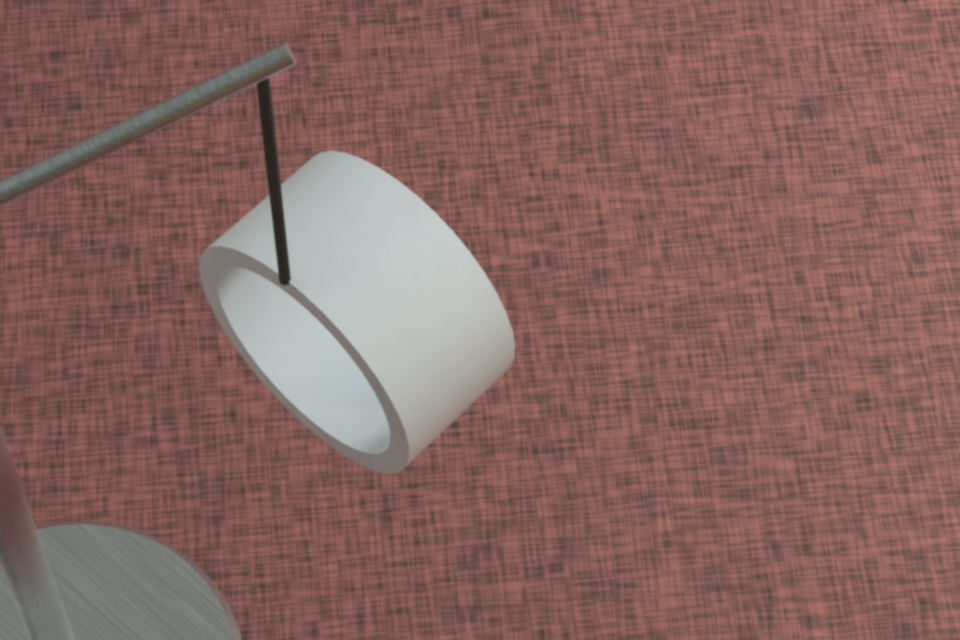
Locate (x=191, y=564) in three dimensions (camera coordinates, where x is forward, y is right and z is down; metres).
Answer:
(0.927, -0.112, 0.095)

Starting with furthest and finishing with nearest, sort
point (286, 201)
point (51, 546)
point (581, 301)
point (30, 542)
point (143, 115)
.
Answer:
point (581, 301) → point (51, 546) → point (30, 542) → point (286, 201) → point (143, 115)

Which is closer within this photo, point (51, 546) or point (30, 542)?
point (30, 542)

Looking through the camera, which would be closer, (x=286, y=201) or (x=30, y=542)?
(x=286, y=201)

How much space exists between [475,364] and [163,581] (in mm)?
242

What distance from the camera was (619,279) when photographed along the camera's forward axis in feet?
3.313

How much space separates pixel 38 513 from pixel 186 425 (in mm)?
69

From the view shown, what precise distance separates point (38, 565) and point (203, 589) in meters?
0.129

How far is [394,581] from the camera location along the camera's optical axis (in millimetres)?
939

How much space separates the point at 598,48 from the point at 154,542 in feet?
1.011

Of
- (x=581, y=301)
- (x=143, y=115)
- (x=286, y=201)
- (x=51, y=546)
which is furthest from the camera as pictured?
(x=581, y=301)

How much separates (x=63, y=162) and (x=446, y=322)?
5.72 inches

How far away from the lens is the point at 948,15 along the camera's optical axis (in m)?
1.082

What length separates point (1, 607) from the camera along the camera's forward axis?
0.916 meters

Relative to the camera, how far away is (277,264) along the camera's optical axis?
0.699 meters

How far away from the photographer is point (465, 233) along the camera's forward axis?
102.0cm

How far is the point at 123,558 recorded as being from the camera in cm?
92.7

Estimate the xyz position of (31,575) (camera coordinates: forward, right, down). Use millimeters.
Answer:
(803, -151, 86)

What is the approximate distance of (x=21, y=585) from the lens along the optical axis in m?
0.808

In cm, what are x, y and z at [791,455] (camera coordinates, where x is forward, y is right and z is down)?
(96.9, 12.6, 5.5)

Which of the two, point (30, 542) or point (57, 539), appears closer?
point (30, 542)

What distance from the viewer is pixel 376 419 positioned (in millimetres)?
774

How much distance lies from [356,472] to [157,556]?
89mm
